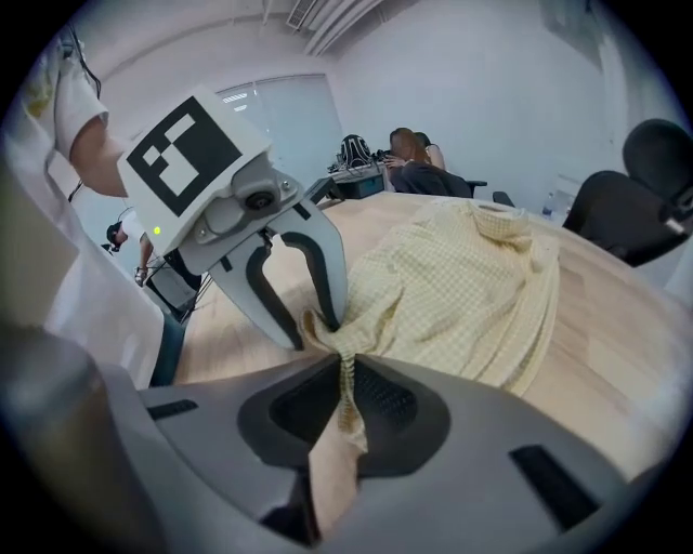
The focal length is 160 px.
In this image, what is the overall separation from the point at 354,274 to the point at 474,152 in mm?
1877

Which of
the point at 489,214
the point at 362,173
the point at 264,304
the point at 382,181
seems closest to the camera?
the point at 264,304

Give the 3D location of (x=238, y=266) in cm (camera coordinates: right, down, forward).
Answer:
(-7.9, -0.6, 10.6)

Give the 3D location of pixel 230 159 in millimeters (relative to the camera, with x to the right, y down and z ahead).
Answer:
(-64, -63, 67)

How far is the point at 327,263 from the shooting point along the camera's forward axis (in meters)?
0.13

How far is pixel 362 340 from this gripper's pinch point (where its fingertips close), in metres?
0.04

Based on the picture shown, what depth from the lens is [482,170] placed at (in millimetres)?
1118

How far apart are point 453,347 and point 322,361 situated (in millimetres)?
98

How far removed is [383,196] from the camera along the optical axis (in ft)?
1.78

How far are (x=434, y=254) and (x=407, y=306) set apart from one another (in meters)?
0.08

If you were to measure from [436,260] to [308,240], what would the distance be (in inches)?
5.29

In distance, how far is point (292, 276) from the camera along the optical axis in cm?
26.9

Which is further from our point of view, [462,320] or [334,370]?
[462,320]

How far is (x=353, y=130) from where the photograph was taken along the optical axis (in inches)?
75.97

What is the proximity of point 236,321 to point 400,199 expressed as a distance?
52.3 centimetres

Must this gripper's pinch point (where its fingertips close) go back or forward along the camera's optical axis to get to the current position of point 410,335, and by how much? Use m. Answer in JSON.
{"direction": "forward", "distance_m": 0.022}

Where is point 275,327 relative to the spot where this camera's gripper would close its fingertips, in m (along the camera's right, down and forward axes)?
(-0.050, -0.011, 0.014)

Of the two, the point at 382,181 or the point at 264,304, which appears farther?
the point at 382,181

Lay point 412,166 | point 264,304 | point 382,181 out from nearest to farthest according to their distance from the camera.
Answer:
point 264,304
point 382,181
point 412,166

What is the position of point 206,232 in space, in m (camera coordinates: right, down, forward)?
(-0.092, -0.028, 0.086)

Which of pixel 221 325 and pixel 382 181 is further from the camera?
pixel 382 181

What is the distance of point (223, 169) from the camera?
2.65 inches

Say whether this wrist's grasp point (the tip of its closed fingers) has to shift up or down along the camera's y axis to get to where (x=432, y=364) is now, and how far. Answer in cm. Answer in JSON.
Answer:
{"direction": "down", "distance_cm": 2.2}

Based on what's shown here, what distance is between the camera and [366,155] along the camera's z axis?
1.71 m

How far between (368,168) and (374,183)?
1.57 metres

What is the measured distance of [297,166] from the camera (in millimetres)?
2026

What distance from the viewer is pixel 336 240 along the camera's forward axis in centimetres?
12.9
